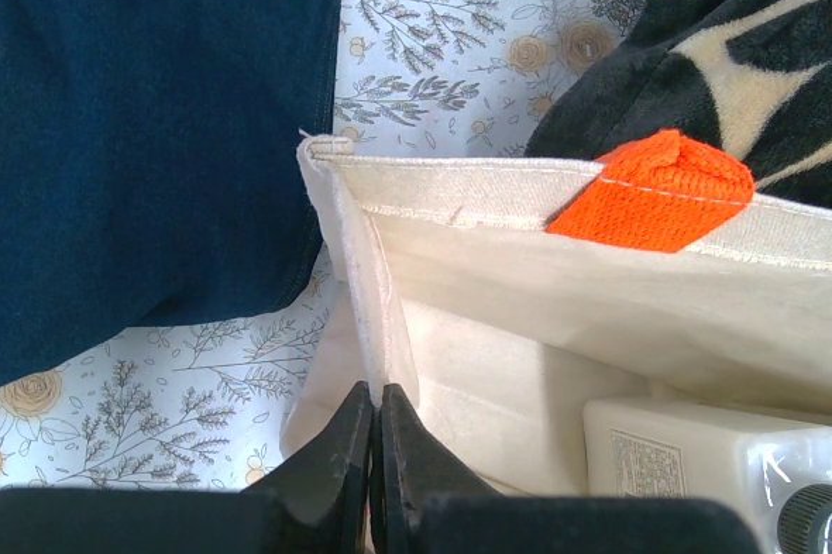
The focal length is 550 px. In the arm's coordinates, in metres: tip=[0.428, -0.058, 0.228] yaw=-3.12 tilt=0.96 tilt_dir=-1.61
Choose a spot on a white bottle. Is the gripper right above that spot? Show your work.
White bottle: at (762, 465)
Where the gripper would land: (348, 381)
Error right in the image ≈ 0.159 m
Error up in the image ≈ -0.031 m
Image right, in the arm's axes = (cos(yaw), sin(yaw)) = (cos(-3.12), sin(-3.12)) = (-1.000, -0.022)
Image up, in the arm's axes = (-sin(yaw), cos(yaw)) = (0.022, -1.000)
Move = error right × image right + error up × image up = 0.159 × (-1.000, -0.022) + (-0.031) × (0.022, -1.000) = (-0.160, 0.028) m
New position = tip + move = (0.428, -0.058) + (-0.160, 0.028) = (0.268, -0.030) m
Length of the move = √((-0.160)² + 0.028²) = 0.162 m
Lined up (within 0.02 m)? 0.162 ≥ 0.02, so no
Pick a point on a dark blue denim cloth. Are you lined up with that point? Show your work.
Dark blue denim cloth: at (116, 183)
Where the gripper would land: (348, 381)
Error right in the image ≈ -0.120 m
Error up in the image ≈ 0.102 m
Image right, in the arm's axes = (cos(yaw), sin(yaw)) = (cos(-3.12), sin(-3.12)) = (-1.000, -0.022)
Image up, in the arm's axes = (-sin(yaw), cos(yaw)) = (0.022, -1.000)
Move = error right × image right + error up × image up = -0.120 × (-1.000, -0.022) + 0.102 × (0.022, -1.000) = (0.122, -0.099) m
New position = tip + move = (0.428, -0.058) + (0.122, -0.099) = (0.550, -0.157) m
Length of the move = √(0.122² + (-0.099)²) = 0.157 m
Lined up (within 0.02 m)? 0.157 ≥ 0.02, so no
